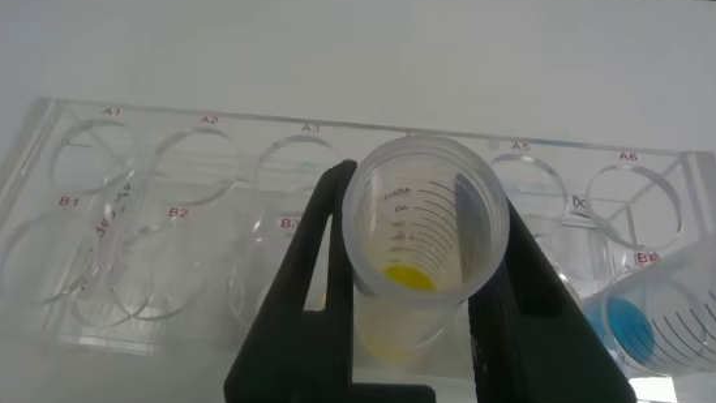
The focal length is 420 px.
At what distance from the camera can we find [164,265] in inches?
7.88

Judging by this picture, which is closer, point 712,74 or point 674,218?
point 674,218

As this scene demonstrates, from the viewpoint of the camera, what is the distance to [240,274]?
0.648 feet

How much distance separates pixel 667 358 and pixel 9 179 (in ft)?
0.96

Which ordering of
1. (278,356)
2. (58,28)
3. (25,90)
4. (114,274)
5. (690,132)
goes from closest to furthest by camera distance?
1. (278,356)
2. (114,274)
3. (690,132)
4. (25,90)
5. (58,28)

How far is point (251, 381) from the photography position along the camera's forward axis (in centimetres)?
6.6

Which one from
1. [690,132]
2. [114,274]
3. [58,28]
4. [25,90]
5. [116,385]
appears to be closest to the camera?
[116,385]

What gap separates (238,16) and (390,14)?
9.9cm

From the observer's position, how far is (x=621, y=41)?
26.0 cm

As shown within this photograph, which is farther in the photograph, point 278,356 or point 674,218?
point 674,218

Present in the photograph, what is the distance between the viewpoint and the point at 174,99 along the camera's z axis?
245 millimetres

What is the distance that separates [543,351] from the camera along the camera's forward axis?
6.8cm

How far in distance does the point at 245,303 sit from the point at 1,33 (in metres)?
0.24

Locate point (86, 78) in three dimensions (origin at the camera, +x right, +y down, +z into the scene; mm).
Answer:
(-160, -73, 253)

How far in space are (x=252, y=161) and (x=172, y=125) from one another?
0.172 feet

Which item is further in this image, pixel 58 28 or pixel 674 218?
pixel 58 28

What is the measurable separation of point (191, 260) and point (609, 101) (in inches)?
9.58

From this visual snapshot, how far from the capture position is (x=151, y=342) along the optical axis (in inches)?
7.31

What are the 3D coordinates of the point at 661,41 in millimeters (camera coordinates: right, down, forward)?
(193, -102, 260)

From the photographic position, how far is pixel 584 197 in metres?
0.21

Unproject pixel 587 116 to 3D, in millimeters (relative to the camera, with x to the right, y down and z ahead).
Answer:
(130, -48, 234)

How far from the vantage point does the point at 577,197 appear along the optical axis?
212 millimetres

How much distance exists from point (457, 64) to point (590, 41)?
8.9cm
